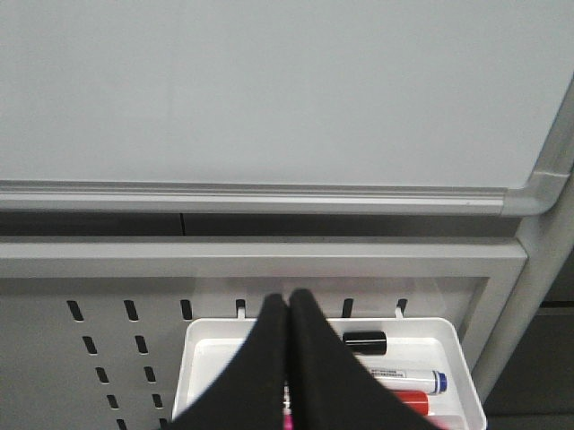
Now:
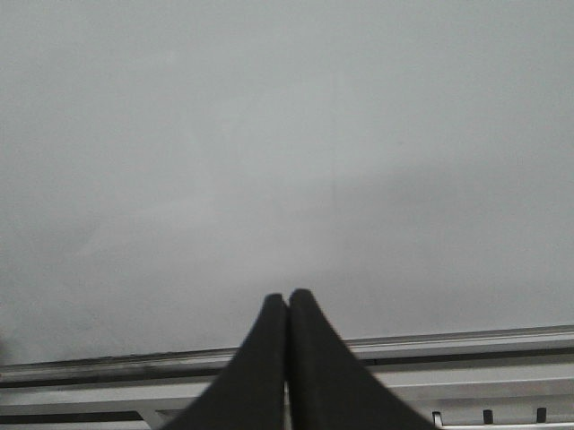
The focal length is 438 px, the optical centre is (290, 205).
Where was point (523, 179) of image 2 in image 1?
out of view
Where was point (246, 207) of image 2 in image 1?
out of view
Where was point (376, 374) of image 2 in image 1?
[177, 242]
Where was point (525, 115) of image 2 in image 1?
out of view
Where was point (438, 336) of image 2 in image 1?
[255, 187]
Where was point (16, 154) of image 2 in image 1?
out of view
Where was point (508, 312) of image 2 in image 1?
[335, 161]
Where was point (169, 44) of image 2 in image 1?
out of view
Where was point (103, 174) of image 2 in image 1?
out of view
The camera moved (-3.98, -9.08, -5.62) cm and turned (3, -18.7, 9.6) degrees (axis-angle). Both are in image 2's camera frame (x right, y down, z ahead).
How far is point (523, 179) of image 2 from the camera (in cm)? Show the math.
Same point in image 1: out of view, so can't triangulate
Depth by eye ≈ 22.7 cm
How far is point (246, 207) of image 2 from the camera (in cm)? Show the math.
Same point in image 1: out of view, so can't triangulate
Depth by eye ≈ 26.1 cm
